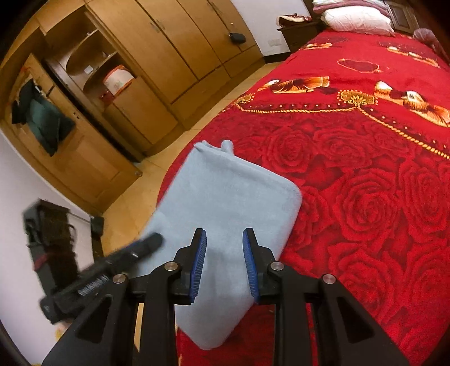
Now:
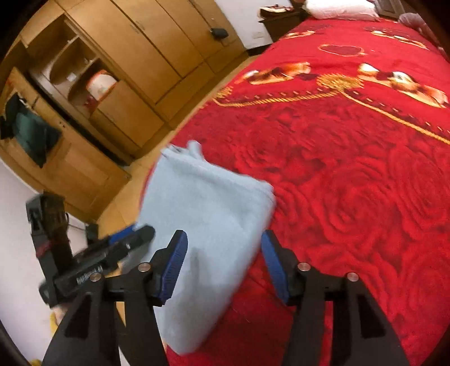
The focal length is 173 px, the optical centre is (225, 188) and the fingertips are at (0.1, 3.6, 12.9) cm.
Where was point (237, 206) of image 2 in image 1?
[273, 202]
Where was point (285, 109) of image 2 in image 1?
[307, 120]
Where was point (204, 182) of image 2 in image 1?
[241, 177]
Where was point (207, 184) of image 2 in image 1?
[243, 180]
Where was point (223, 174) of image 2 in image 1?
[261, 170]
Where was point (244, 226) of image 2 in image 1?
[276, 221]
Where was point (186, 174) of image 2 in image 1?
[221, 168]
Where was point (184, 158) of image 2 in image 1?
[220, 153]
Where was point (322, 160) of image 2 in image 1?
[341, 169]
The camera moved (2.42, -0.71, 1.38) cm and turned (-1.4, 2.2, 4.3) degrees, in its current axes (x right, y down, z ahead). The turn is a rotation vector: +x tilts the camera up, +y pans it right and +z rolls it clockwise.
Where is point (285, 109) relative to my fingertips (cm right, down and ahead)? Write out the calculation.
Match in image 1: (307, 120)
Lens distortion: too large to triangulate
Depth ≈ 22.3 cm
Right of the camera ≈ 8.7 cm
Down from the camera ≈ -11.6 cm
Offset = (right, down, depth) - fingertips = (8.7, -11.6, 22.3) - (0.1, 3.6, 12.9) = (8.6, -15.2, 9.4) cm
Would closing now pinch that exact spot? no
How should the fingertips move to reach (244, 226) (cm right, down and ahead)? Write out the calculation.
Match in image 1: (276, 221)
Lens distortion: too large to triangulate
Depth ≈ 13.8 cm
Right of the camera = (x - centre x) · depth / focal length = (244 - 225) · 13.8 / 173 = 1.5 cm
Down from the camera = (y - centre y) · depth / focal length = (226 - 188) · 13.8 / 173 = 3.0 cm
Offset = (right, down, depth) - fingertips = (1.5, 3.0, 13.8) - (0.1, 3.6, 12.9) = (1.4, -0.6, 0.9) cm
Would closing now pinch that exact spot? maybe
